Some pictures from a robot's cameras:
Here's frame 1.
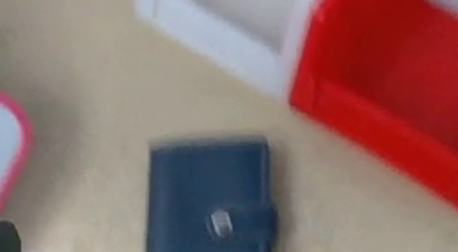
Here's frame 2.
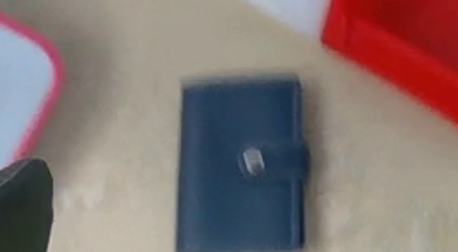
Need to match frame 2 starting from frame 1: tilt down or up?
down

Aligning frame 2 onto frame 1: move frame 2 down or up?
down

